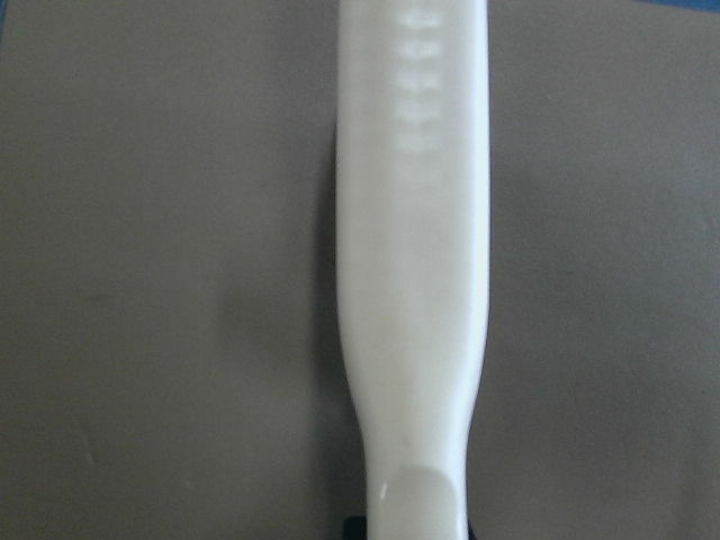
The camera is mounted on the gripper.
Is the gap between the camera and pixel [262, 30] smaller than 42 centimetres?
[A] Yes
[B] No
[A] Yes

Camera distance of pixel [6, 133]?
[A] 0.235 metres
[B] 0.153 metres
[A] 0.235 metres

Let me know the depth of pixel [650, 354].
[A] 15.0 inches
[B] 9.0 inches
[B] 9.0 inches

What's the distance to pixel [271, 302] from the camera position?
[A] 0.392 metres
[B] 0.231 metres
[B] 0.231 metres

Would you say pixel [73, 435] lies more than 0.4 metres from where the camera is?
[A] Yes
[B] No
[B] No

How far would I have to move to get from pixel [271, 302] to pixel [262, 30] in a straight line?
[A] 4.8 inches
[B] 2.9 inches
[A] 4.8 inches

